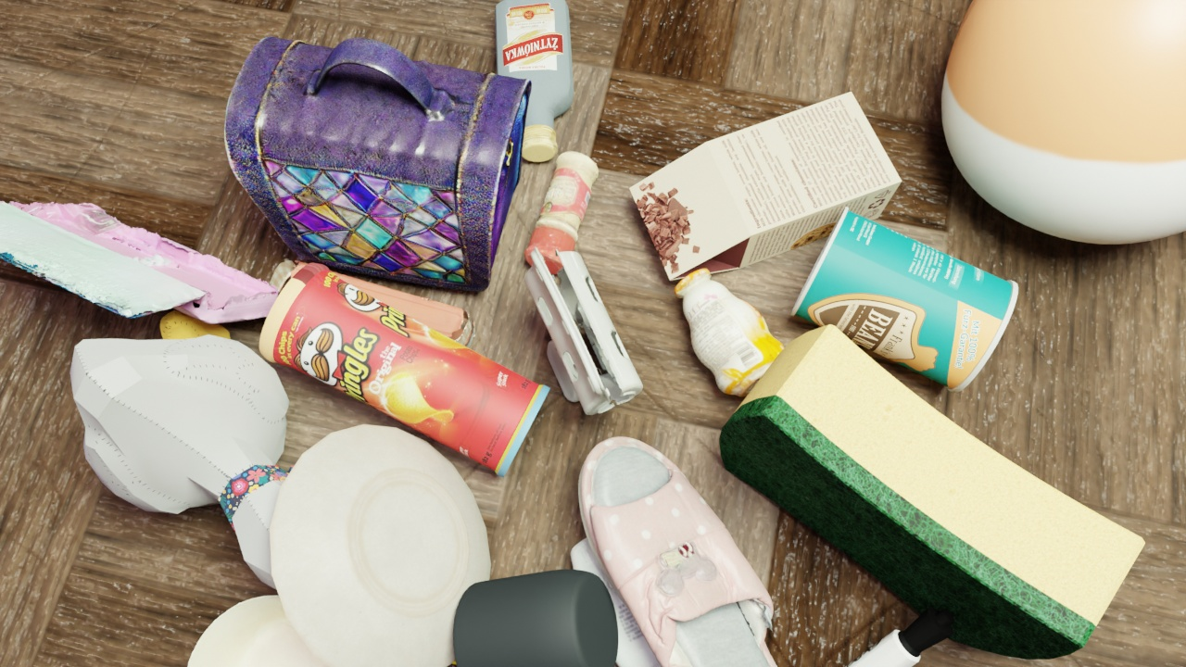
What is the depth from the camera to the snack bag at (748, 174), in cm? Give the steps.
Opposite edges: (647, 232), (882, 147)
True span parallel to the image plane ≈ 21.9 cm
Span in the image = √((882 - 647)² + (232 - 147)²) = 250 px
Focal length ≈ 850 px
Distance = focal length × true span / span in the image = 850 × 21.9 / 250 = 74.5 cm
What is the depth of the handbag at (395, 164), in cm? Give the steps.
Opposite edges: (225, 112), (516, 187)
True span parallel to the image plane ≈ 23.8 cm
Span in the image = √((516 - 225)² + (187 - 112)²) = 301 px
Distance = focal length × true span / span in the image = 850 × 23.8 / 301 = 67.2 cm
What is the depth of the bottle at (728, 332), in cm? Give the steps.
Opposite edges: (686, 275), (759, 379)
True span parallel to the image plane ≈ 10.6 cm
Span in the image = √((759 - 686)² + (379 - 275)²) = 127 px
Distance = focal length × true span / span in the image = 850 × 10.6 / 127 = 70.9 cm
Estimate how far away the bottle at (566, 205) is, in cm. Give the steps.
Opposite edges: (586, 155), (548, 269)
True span parallel to the image plane ≈ 10.8 cm
Span in the image = √((586 - 548)² + (269 - 155)²) = 120 px
Distance = focal length × true span / span in the image = 850 × 10.8 / 120 = 76.5 cm
